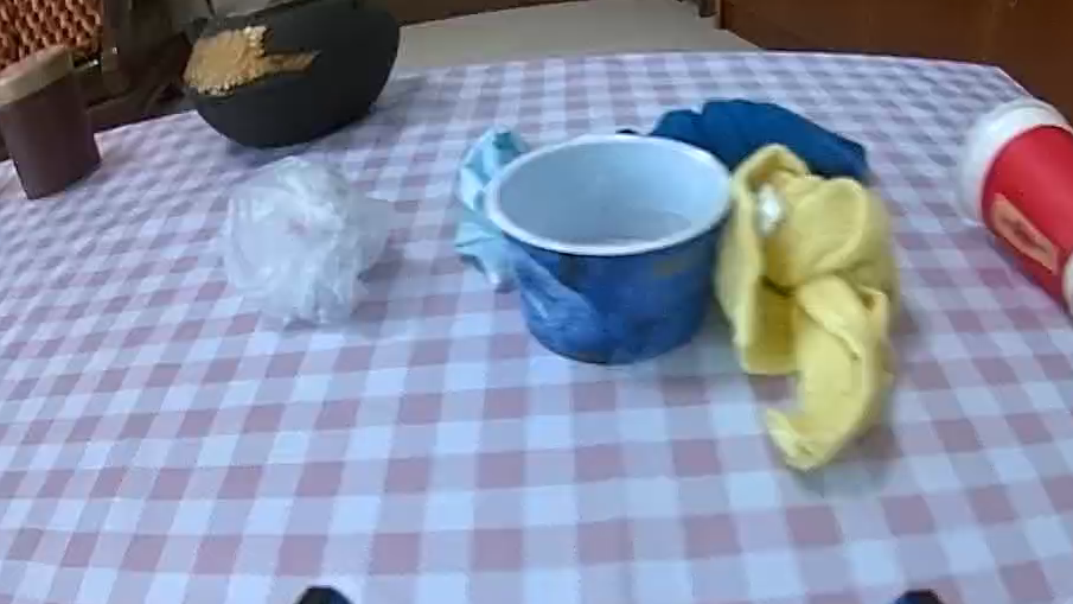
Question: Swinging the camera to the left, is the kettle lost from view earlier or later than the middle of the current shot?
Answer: Later.

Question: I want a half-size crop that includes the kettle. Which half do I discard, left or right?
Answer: Right.

